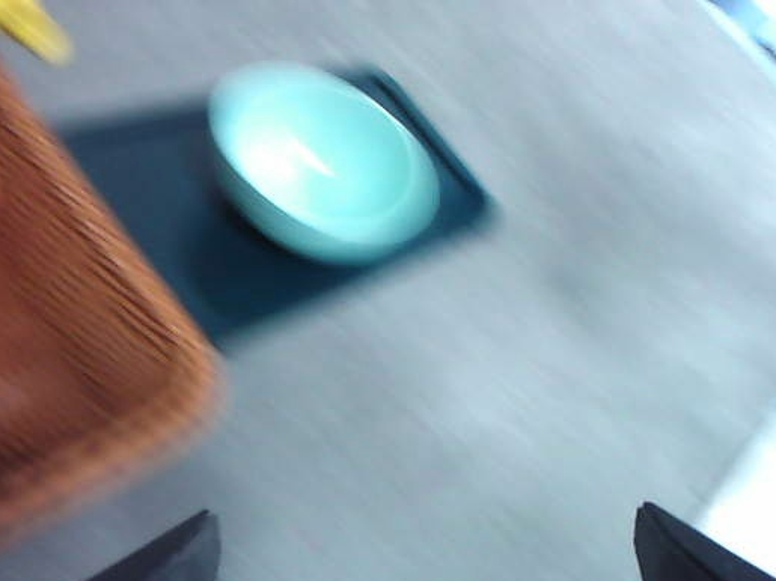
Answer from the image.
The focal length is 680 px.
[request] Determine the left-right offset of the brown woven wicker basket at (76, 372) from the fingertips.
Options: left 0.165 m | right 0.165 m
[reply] left 0.165 m
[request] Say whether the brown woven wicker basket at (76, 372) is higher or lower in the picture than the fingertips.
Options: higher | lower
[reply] higher
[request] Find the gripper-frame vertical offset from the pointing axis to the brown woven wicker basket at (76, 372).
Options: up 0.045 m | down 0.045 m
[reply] down 0.045 m
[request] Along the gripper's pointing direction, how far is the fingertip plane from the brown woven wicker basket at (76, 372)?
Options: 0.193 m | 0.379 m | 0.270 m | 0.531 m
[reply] 0.193 m
